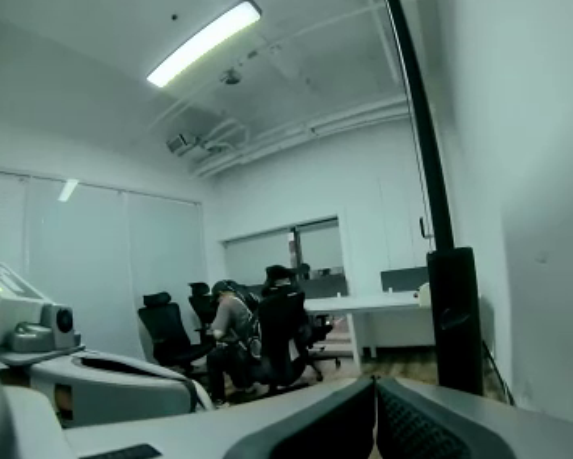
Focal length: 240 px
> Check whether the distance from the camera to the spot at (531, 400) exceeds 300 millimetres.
yes
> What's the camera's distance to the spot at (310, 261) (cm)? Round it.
Approximately 332 centimetres.
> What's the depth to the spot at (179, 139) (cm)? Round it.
I'd say 378 centimetres.
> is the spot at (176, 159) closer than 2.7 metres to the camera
no
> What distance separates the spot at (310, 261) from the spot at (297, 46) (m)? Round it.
Around 2.69 metres, point to point.
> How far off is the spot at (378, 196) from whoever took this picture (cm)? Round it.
281 centimetres, roughly.
